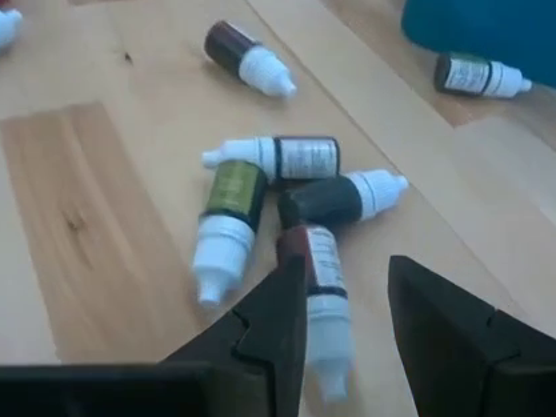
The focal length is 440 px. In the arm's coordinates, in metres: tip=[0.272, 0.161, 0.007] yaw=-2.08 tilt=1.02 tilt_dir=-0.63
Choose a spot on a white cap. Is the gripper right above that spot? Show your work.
White cap: at (380, 187)
Spot straight below the gripper: (336, 290)
Error right in the image ≈ 0.019 m
Error up in the image ≈ 0.042 m
Image right, in the arm's axes = (cos(yaw), sin(yaw)) = (cos(-2.08), sin(-2.08)) = (-0.487, -0.873)
Image up, in the arm's axes = (-sin(yaw), cos(yaw)) = (0.873, -0.487)
Move = error right × image right + error up × image up = 0.019 × (-0.487, -0.873) + 0.042 × (0.873, -0.487) = (0.027, -0.037) m
Goal = tip + move = (0.272, 0.161) + (0.027, -0.037) = (0.299, 0.124) m
Distance to move = √(0.027² + (-0.037)²) = 0.046 m
Lined up (within 0.02 m)? 0.046 ≥ 0.02, so no
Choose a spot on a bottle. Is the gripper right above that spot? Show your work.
Bottle: at (239, 53)
Spot straight below the gripper: (336, 290)
Error right in the image ≈ -0.036 m
Error up in the image ≈ 0.109 m
Image right, in the arm's axes = (cos(yaw), sin(yaw)) = (cos(-2.08), sin(-2.08)) = (-0.487, -0.873)
Image up, in the arm's axes = (-sin(yaw), cos(yaw)) = (0.873, -0.487)
Move = error right × image right + error up × image up = -0.036 × (-0.487, -0.873) + 0.109 × (0.873, -0.487) = (0.113, -0.022) m
Goal = tip + move = (0.272, 0.161) + (0.113, -0.022) = (0.385, 0.139) m
Distance to move = √(0.113² + (-0.022)²) = 0.115 m
Lined up (within 0.02 m)? 0.115 ≥ 0.02, so no
